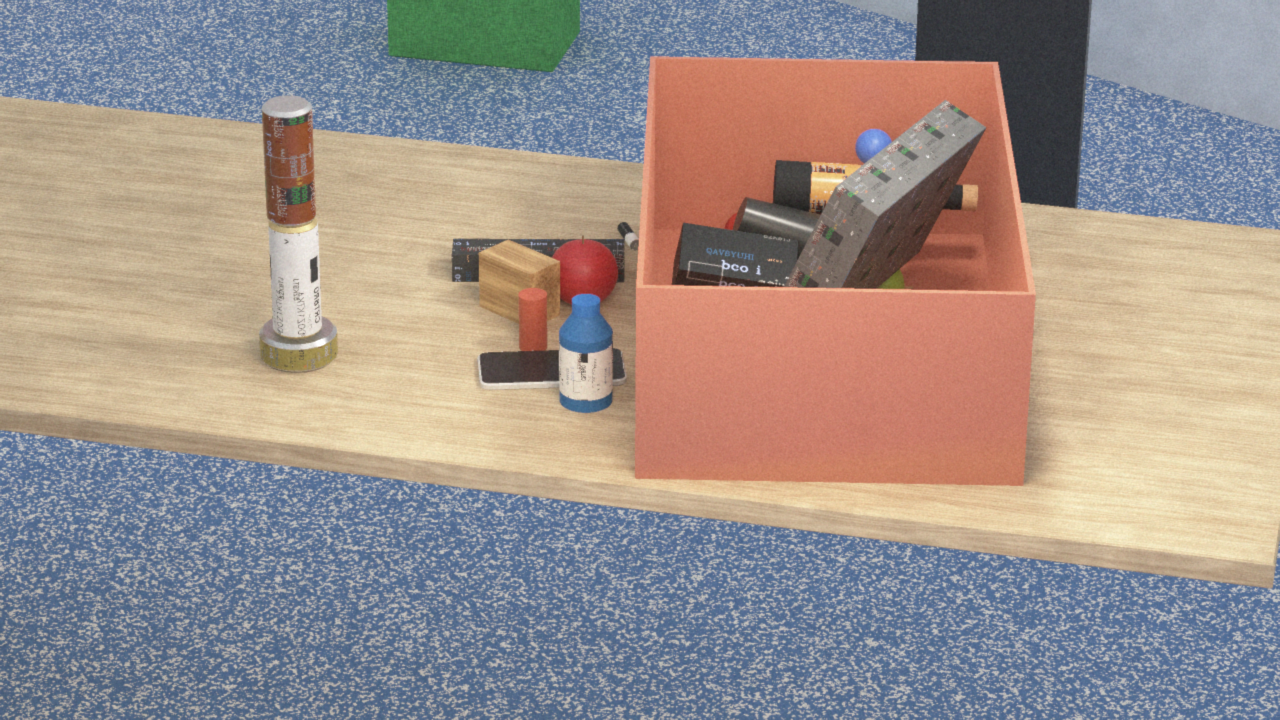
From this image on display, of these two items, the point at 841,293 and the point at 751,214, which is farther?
the point at 751,214

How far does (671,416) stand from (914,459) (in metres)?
0.254

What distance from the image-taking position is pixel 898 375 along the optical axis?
3592 mm

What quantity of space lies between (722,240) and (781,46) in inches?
110.23

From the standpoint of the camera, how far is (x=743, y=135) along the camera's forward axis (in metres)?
4.121

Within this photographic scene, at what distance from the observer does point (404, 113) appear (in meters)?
6.385

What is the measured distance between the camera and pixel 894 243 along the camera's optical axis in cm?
383.7

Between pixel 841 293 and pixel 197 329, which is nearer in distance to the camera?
pixel 841 293

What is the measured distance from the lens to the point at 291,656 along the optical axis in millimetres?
4769

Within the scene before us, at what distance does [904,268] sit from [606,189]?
409 mm

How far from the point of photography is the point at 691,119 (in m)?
4.114

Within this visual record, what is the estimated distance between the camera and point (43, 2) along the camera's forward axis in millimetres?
6847

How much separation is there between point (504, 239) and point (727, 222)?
25.8 cm

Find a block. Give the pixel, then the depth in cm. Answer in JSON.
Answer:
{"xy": [514, 276], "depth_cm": 394.2}

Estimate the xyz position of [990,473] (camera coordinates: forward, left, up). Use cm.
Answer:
(364.2, -36.0, -11.7)

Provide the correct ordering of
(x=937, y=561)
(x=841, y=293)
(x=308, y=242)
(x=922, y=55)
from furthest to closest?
(x=922, y=55) > (x=937, y=561) > (x=308, y=242) > (x=841, y=293)

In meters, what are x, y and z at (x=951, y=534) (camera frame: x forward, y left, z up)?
(3.583, -0.315, -0.176)

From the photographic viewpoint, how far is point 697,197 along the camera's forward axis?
13.647 ft
